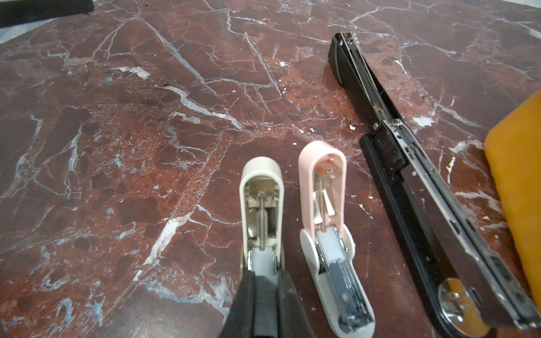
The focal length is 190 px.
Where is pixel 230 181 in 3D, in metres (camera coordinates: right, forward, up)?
(-0.030, 0.169, -0.009)

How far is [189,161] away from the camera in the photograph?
7.05 inches

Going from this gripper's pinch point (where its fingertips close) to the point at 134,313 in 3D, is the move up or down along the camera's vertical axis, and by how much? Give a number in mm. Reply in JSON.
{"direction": "down", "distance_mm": 37}

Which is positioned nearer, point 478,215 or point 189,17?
point 478,215

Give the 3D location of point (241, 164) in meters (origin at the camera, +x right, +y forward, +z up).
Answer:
(-0.021, 0.178, 0.005)

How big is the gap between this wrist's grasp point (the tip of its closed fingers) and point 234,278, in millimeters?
48

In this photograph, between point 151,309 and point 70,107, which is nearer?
point 151,309

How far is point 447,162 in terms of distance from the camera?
17.9cm

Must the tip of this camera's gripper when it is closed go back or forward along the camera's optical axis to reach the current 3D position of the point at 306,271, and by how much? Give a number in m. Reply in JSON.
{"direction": "forward", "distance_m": 0.040}

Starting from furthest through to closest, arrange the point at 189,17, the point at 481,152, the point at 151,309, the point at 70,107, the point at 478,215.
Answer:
the point at 189,17 → the point at 70,107 → the point at 481,152 → the point at 478,215 → the point at 151,309

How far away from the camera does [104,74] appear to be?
24.2cm

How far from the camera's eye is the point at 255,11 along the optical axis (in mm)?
322

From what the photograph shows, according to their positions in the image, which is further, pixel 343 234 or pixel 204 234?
pixel 204 234

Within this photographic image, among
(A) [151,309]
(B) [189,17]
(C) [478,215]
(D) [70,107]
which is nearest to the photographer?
(A) [151,309]

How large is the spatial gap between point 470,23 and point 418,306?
1.364 feet

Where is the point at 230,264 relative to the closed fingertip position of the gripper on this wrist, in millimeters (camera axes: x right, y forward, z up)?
(-23, 43, -13)

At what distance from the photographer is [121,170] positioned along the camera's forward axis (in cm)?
17.5

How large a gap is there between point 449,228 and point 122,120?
29.1 cm

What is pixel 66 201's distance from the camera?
0.160 meters

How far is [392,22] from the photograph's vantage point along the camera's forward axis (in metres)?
0.305

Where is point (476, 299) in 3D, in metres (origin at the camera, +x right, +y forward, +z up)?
(0.117, 0.104, -0.066)

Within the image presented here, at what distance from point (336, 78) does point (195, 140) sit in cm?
18.4

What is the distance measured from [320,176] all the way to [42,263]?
0.204 meters

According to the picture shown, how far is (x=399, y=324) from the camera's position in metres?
0.121

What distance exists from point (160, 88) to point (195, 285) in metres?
0.207

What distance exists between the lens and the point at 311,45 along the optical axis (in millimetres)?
273

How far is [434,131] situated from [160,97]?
0.301 metres
